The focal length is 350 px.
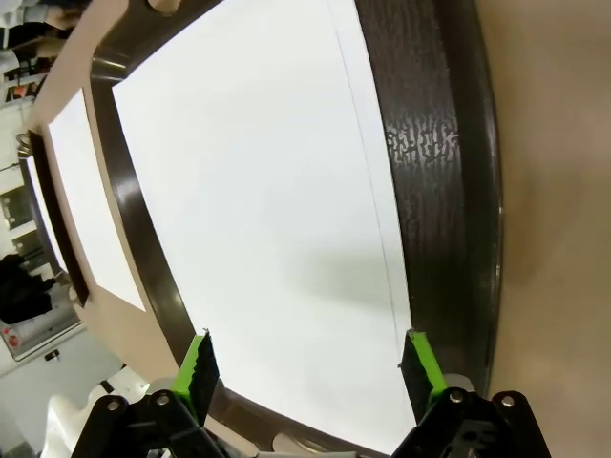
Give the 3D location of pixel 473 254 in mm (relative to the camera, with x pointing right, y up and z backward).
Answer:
(68, -6, -130)

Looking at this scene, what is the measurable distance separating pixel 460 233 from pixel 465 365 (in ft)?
0.230

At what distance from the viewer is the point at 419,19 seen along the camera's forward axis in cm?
10.6

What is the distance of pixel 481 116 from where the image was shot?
0.107 m

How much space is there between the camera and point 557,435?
12.9 cm

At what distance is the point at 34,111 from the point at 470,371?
0.797 metres

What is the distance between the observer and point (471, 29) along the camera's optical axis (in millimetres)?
96

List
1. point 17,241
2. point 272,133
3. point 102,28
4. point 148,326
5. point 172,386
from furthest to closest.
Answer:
1. point 17,241
2. point 148,326
3. point 102,28
4. point 272,133
5. point 172,386

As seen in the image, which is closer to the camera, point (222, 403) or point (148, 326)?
point (222, 403)

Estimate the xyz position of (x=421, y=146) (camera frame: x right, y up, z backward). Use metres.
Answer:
(0.045, 0.037, -0.127)

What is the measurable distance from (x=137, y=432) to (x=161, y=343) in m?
0.374

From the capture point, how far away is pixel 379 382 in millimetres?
190

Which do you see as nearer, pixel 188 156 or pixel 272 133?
pixel 272 133

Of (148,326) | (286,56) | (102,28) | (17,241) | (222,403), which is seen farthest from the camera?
(17,241)

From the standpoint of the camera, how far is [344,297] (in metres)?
0.182

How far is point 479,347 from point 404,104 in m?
0.114

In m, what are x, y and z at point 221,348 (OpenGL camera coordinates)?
(-0.079, -0.100, -0.299)

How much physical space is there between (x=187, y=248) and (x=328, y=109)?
17.2 cm

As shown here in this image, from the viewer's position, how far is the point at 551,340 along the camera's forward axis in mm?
121

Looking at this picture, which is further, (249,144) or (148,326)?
(148,326)

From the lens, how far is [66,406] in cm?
71.2

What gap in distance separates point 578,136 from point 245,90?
15.7 centimetres

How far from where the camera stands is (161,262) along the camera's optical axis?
295 millimetres
